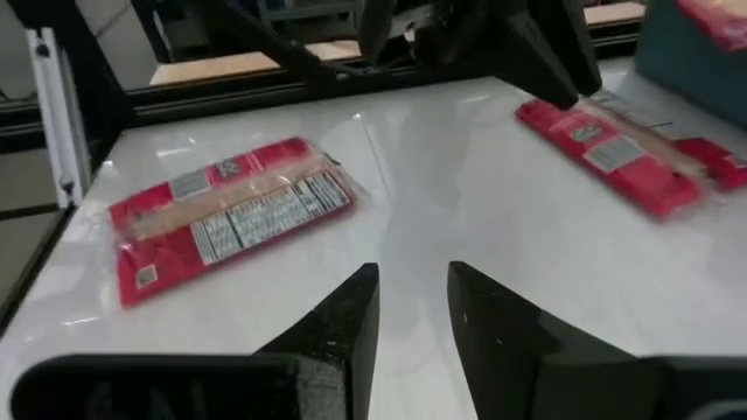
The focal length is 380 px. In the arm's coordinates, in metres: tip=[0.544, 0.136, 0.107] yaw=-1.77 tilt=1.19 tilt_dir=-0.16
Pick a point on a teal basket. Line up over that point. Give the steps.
Teal basket: at (683, 62)
Where the gripper would land: (421, 410)
Offset right in the picture: about 0.272 m
Offset up in the picture: about 0.284 m
Picture right, in the arm's axes = (cos(yaw), sin(yaw)) = (cos(-1.77), sin(-1.77)) = (-0.198, -0.980)
Picture up, in the arm's axes = (-sin(yaw), cos(yaw)) = (0.980, -0.198)
Move = offset right * picture right + offset up * picture up = 0.272 * (-0.198, -0.980) + 0.284 * (0.980, -0.198) = (0.224, -0.323) m
Goal = tip + move = (0.544, 0.136) + (0.224, -0.323) = (0.768, -0.187) m
Distance to move = sqrt(0.224^2 + (-0.323)^2) = 0.393 m
Already lined up (within 0.02 m)? 0.393 >= 0.02, so no
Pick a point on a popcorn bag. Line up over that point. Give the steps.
Popcorn bag: at (211, 215)
Where the gripper would land: (421, 410)
Offset right in the picture: about -0.133 m
Offset up in the picture: about 0.125 m
Picture right, in the arm's axes = (cos(yaw), sin(yaw)) = (cos(-1.77), sin(-1.77)) = (-0.198, -0.980)
Picture up, in the arm's axes = (-sin(yaw), cos(yaw)) = (0.980, -0.198)
Move = offset right * picture right + offset up * picture up = -0.133 * (-0.198, -0.980) + 0.125 * (0.980, -0.198) = (0.149, 0.106) m
Goal = tip + move = (0.544, 0.136) + (0.149, 0.106) = (0.693, 0.242) m
Distance to move = sqrt(0.149^2 + 0.106^2) = 0.183 m
Already lined up (within 0.02 m)? 0.183 >= 0.02, so no
